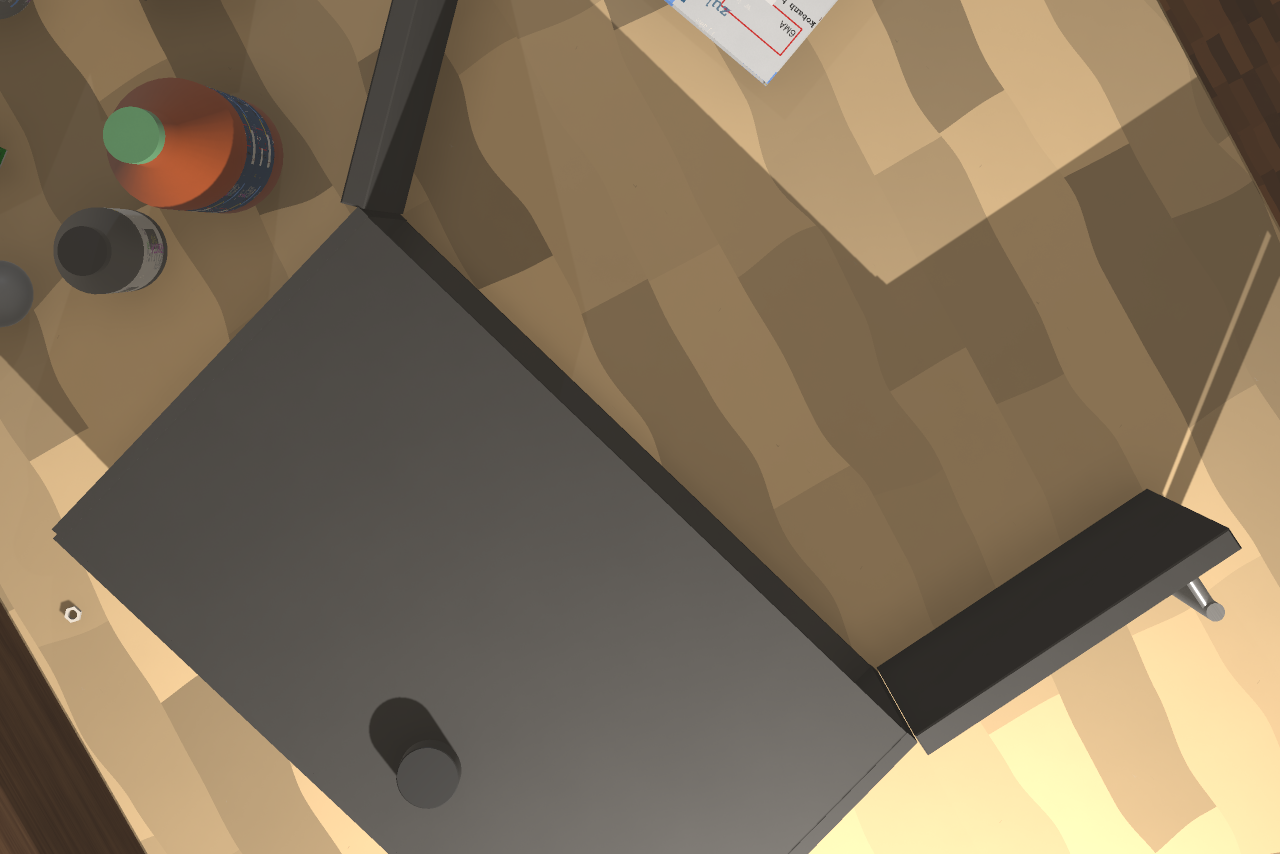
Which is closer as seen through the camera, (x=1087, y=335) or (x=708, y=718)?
(x=708, y=718)

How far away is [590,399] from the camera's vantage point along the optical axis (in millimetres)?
1626

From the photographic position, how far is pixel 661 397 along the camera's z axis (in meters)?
1.63

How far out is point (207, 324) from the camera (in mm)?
1630

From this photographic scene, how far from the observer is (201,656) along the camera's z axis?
4.633 ft

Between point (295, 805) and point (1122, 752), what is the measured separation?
0.55 metres

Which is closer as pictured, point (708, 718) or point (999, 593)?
point (708, 718)

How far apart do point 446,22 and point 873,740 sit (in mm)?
529

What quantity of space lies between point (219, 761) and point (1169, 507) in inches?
25.24

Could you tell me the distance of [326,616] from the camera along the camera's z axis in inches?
55.53

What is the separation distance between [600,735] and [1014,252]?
1.468ft

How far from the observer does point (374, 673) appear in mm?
1413

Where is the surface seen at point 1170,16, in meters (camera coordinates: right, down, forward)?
(0.506, -0.392, 2.373)

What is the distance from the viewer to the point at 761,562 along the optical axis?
5.361ft

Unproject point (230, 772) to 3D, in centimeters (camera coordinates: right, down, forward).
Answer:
(-27.2, 23.0, 165.2)

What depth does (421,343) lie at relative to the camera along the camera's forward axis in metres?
1.40
